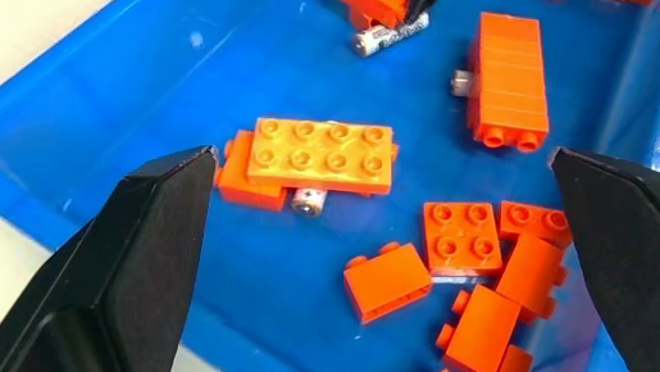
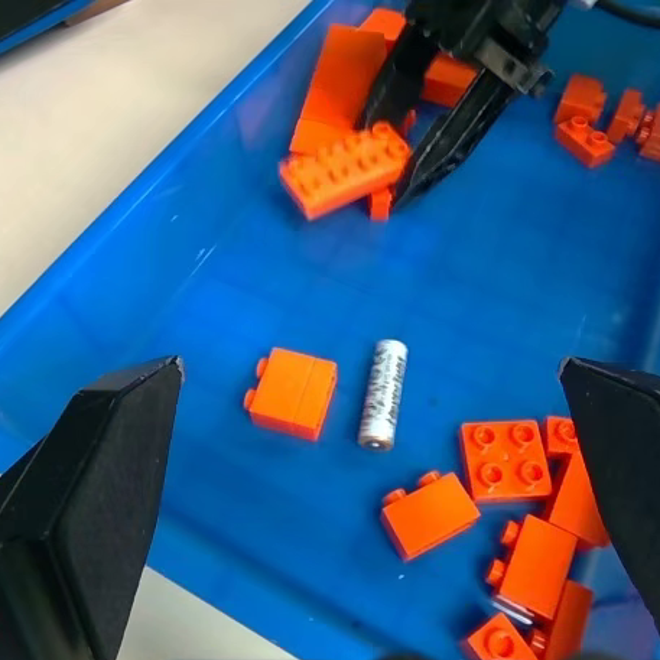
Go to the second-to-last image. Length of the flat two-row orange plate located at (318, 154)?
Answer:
It comes to about 5.9 cm.
